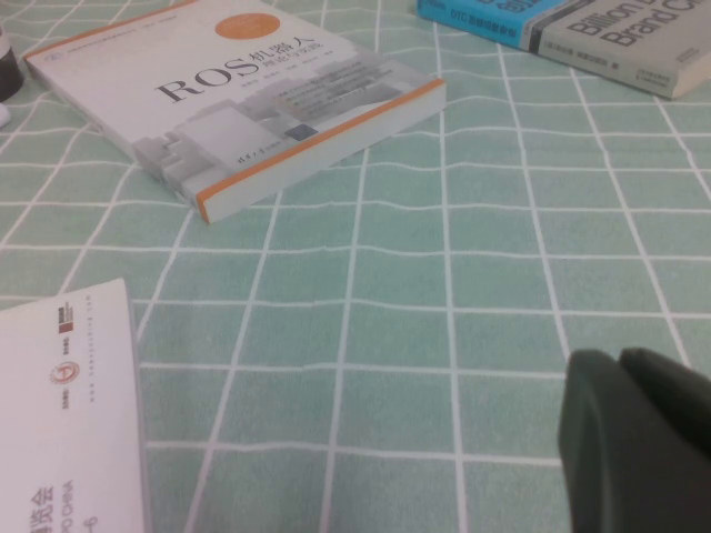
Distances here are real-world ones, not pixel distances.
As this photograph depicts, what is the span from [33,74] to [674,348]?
18.17 inches

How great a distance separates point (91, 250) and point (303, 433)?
0.17 m

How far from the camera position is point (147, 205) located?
0.37 metres

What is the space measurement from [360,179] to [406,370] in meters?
0.14

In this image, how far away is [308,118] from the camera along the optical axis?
1.307ft

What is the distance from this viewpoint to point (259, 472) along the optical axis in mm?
242

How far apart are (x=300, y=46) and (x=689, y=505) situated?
0.46m

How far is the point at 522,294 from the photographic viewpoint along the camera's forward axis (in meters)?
0.30

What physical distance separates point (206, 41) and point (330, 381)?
321 millimetres

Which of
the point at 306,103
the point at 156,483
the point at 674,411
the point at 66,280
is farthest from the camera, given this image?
the point at 306,103

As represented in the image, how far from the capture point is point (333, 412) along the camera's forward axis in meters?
0.26

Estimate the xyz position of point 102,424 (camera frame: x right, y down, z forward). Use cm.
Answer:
(-9.0, 5.6, 24.9)

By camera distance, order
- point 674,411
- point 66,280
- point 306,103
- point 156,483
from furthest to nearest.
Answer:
point 306,103
point 66,280
point 156,483
point 674,411

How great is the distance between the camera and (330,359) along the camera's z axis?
0.28 meters

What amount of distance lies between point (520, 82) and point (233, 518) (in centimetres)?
34.2

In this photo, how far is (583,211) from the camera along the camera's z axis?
13.54 inches

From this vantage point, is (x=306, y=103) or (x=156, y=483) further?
(x=306, y=103)

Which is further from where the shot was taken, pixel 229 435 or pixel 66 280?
pixel 66 280

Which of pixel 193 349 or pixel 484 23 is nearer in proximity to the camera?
pixel 193 349

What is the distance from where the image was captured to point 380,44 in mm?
501

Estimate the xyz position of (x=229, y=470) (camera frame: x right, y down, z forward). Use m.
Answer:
(-0.042, 0.071, 0.243)

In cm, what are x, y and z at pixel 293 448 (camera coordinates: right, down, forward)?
(-1.9, 6.4, 24.8)

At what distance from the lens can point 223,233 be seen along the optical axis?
13.78 inches
